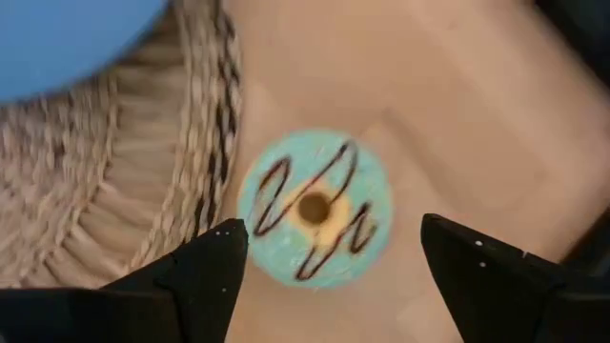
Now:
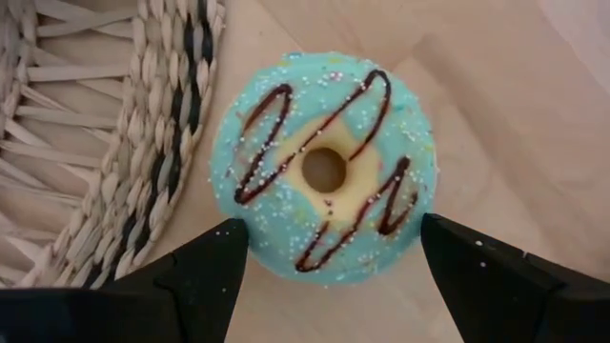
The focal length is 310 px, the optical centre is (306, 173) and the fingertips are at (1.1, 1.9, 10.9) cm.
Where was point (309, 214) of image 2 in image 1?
[303, 242]
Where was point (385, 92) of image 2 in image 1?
[352, 160]
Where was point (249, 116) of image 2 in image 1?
[262, 179]
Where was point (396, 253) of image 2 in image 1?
[364, 266]
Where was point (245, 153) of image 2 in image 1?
[261, 203]
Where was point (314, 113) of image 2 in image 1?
[305, 175]
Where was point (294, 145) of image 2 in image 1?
[293, 196]
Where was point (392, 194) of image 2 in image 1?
[358, 226]
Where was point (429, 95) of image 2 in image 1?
[392, 152]
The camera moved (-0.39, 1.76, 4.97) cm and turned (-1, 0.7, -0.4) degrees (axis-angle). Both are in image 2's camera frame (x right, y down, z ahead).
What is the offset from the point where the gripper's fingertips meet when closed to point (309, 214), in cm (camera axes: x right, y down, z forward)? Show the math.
In image 1: (303, 242)
Lens distortion: small
With the camera's turn undone = (303, 242) rotated by (1, -0.7, 0.4) degrees = (299, 236)
Parallax in y = 236 − 214 = 22 px
Pixels from centre = 236 − 173 = 63 px
Depth = (focal length × move down − pixels from centre × move ahead) ÷ parallax = (310 × 1.76 − 63 × 4.97) ÷ 22 = (545.6 − 313.11) ÷ 22 = 232.49 ÷ 22 = 10.6 cm
Right of the camera = (x − centre x) × depth ÷ focal length = (309 − 306) × 10.6 ÷ 310 = 0.1 cm
Down from the camera = (y − centre y) × depth ÷ focal length = (214 − 173) × 10.6 ÷ 310 = 1.4 cm
Offset = (right, down, depth) − fingertips = (0.1, 1.4, 10.6) − (1.1, 1.9, 10.9) = (-1.0, -0.5, -0.3) cm
Between the fingers? yes
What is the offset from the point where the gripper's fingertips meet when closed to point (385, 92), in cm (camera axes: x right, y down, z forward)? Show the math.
In image 1: (352, 160)
Lens distortion: small
With the camera's turn undone = (352, 160) rotated by (1, -0.7, 0.4) degrees = (348, 155)
Parallax in y = 155 − 92 = 63 px
Pixels from centre = 155 − 173 = -18 px
Depth = (focal length × move down − pixels from centre × move ahead) ÷ parallax = (310 × 1.76 − (-18) × 4.97) ÷ 63 = (545.6 − (-89.46)) ÷ 63 = 635.06 ÷ 63 = 10.1 cm
Right of the camera = (x − centre x) × depth ÷ focal length = (385 − 306) × 10.1 ÷ 310 = 2.6 cm
Down from the camera = (y − centre y) × depth ÷ focal length = (92 − 173) × 10.1 ÷ 310 = -2.6 cm
Offset = (right, down, depth) − fingertips = (2.6, -2.6, 10.1) − (1.1, 1.9, 10.9) = (1.5, -4.5, -0.8) cm
Between the fingers? no
